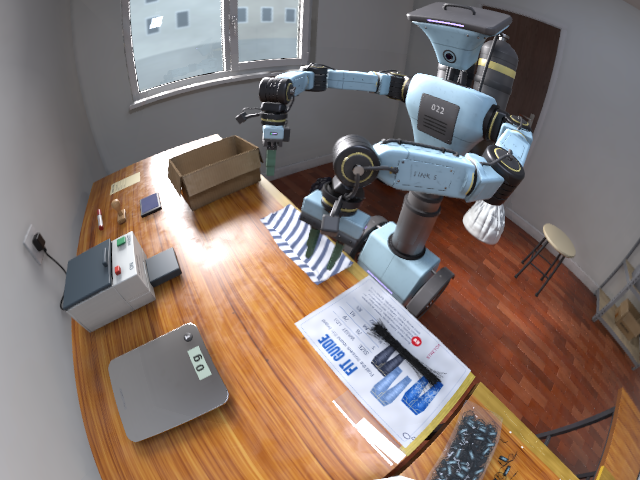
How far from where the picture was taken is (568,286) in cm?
138.8

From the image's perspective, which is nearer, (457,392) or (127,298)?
(457,392)

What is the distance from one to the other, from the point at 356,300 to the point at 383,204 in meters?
1.652

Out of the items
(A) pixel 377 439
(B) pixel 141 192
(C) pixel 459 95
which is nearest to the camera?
(A) pixel 377 439

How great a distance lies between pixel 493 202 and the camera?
1.283ft

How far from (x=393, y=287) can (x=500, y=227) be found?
123.3 cm

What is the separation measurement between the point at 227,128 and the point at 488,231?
2191mm

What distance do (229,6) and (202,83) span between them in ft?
2.023

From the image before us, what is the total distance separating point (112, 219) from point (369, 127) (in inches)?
102.47

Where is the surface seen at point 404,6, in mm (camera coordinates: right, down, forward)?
(895, -2474, 1646)

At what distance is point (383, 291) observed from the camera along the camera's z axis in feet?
1.626

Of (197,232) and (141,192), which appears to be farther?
(141,192)

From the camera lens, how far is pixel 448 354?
39.0 cm

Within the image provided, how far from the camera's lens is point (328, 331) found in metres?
0.426

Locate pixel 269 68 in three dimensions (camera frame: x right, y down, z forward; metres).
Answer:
(-0.398, -1.353, 1.581)

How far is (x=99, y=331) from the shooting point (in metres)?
0.359

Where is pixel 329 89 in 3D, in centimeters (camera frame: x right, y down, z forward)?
(8.6, -136.6, 193.9)

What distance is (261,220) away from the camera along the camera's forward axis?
637mm

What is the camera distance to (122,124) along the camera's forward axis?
3.620 ft

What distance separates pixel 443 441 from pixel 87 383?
675mm

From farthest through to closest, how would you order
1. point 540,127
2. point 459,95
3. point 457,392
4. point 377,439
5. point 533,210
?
1. point 533,210
2. point 540,127
3. point 459,95
4. point 457,392
5. point 377,439

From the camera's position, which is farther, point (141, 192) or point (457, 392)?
point (141, 192)

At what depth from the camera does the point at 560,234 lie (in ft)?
3.886
